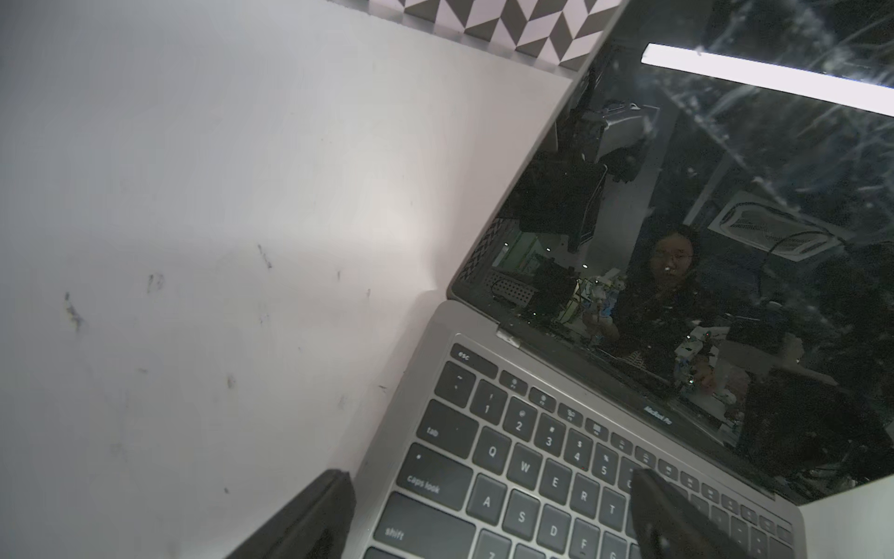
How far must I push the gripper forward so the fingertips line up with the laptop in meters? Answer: 0.080 m
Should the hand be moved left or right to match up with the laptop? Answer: right
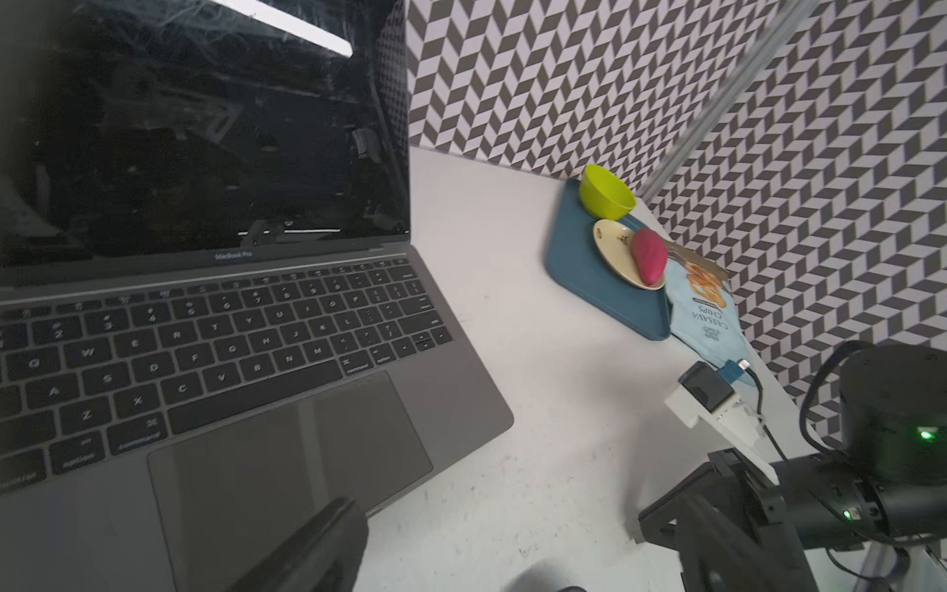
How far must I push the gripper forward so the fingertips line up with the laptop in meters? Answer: 0.129 m
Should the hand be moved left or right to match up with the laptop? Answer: left
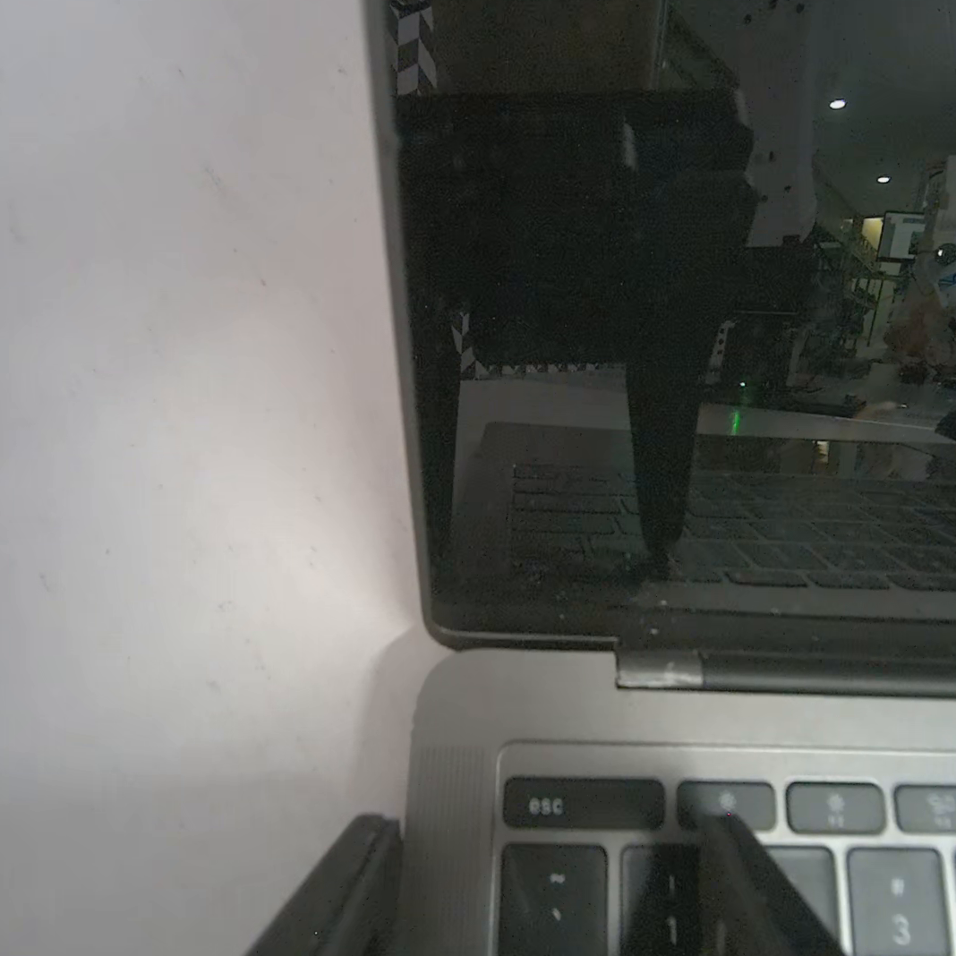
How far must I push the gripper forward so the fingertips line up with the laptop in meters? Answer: 0.035 m
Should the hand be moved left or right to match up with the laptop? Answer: right
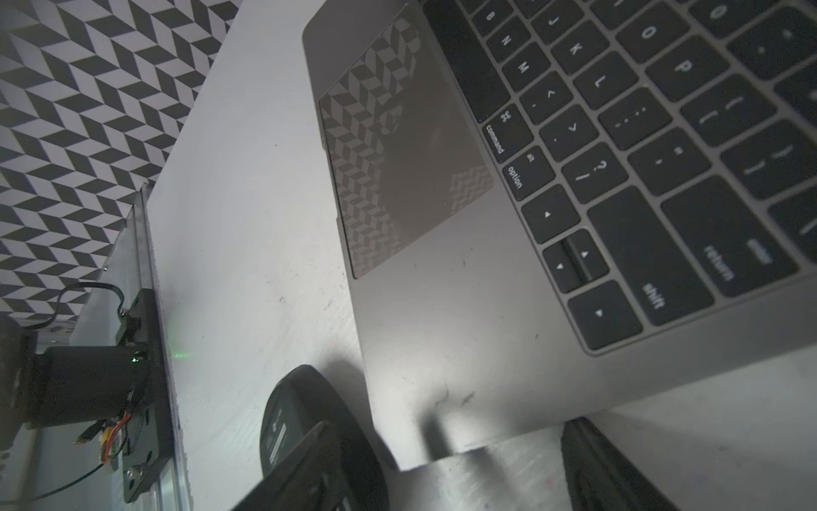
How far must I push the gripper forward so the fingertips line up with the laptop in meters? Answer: 0.046 m
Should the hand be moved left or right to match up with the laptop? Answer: right
